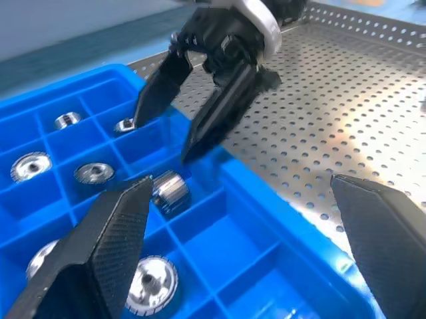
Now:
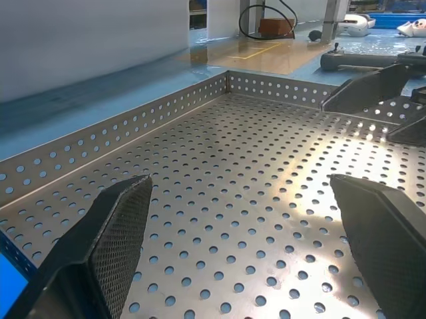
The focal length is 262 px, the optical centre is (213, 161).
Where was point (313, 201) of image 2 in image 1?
[342, 112]
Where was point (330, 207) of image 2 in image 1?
[353, 117]
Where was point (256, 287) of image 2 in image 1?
[282, 146]
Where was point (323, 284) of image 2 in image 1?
[322, 153]
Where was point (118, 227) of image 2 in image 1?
on the gripper
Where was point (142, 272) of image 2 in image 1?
hidden
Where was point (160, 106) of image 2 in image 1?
hidden
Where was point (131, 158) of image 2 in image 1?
hidden
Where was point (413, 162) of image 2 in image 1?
out of view
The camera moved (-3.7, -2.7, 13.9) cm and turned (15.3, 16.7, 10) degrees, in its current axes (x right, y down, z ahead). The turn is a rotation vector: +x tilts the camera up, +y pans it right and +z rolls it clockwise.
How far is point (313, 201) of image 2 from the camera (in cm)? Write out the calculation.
Match in image 1: (342, 112)
Lens distortion: small
Without the rotation = (342, 112) rotated by (-15.3, -16.7, -10) degrees = (252, 171)
Disparity in x = 252 - 313 = -61 px
Pixels from centre = 252 - 213 = 39 px
Depth = (focal length · move right - pixels from centre · move ahead) / disparity = (262 · (-3.7) - 39 · 13.9) / (-61) = (-969.4 - 542.1) / (-61) = -1511.5 / (-61) = 24.8 cm
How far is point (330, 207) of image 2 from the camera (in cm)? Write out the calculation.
Match in image 1: (353, 117)
Lens distortion: small
Without the rotation = (353, 117) rotated by (-15.3, -16.7, -10) degrees = (262, 174)
Disparity in x = 262 - 330 = -68 px
Pixels from centre = 262 - 213 = 49 px
Depth = (focal length · move right - pixels from centre · move ahead) / disparity = (262 · (-3.7) - 49 · 13.9) / (-68) = (-969.4 - 681.1) / (-68) = -1650.5 / (-68) = 24.3 cm
